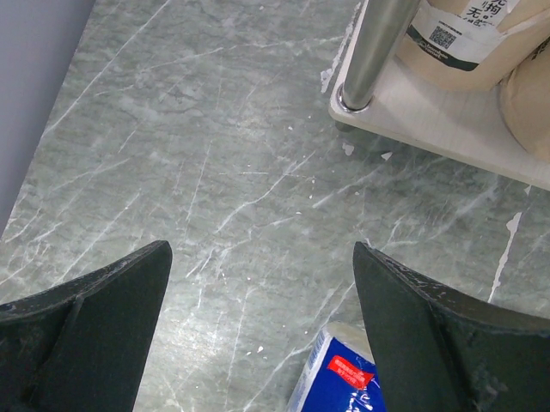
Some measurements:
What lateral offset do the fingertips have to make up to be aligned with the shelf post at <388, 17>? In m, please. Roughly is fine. right: 0.05 m
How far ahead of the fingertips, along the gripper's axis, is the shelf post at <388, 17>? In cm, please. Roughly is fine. 9 cm
